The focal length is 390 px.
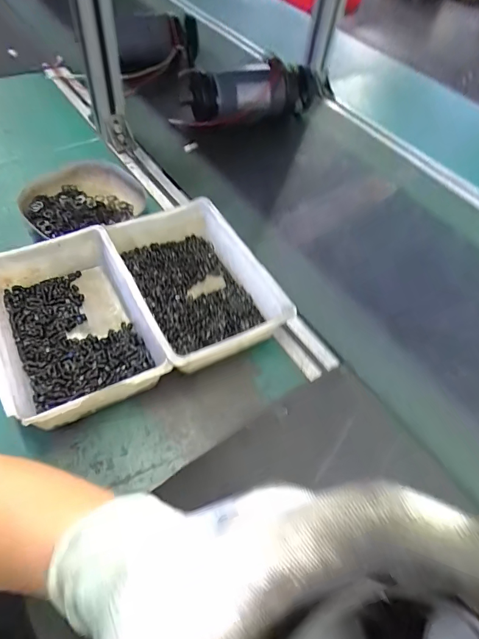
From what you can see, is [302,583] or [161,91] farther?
[161,91]

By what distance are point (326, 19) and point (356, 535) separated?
0.813m

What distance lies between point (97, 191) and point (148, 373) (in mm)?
326

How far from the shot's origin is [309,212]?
0.563 meters

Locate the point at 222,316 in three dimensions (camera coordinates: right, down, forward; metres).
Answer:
(-0.019, -0.004, 0.429)

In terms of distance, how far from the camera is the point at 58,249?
0.428 m

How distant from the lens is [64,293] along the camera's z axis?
43.9 cm

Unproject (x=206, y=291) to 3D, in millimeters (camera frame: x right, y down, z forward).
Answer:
(-38, -33, 455)

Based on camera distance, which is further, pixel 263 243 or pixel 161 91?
pixel 161 91

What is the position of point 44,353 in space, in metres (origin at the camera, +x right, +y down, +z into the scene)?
(-0.197, 0.034, 0.391)

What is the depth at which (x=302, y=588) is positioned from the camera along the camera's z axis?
0.104 metres

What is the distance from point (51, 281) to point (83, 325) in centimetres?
7.1

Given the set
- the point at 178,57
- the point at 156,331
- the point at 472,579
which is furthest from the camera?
the point at 178,57

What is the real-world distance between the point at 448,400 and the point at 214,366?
251 millimetres

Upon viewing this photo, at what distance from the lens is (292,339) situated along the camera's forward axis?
433mm

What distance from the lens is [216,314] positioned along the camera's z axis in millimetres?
430

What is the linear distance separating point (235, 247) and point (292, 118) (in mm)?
371

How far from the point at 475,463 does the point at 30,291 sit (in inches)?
19.58

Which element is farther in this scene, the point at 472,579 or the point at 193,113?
the point at 193,113

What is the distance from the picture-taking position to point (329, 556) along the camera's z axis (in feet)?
0.334

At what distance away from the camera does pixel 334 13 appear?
0.668m

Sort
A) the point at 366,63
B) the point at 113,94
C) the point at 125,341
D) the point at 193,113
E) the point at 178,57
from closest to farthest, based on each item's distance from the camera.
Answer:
1. the point at 125,341
2. the point at 113,94
3. the point at 193,113
4. the point at 178,57
5. the point at 366,63

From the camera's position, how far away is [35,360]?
387 millimetres
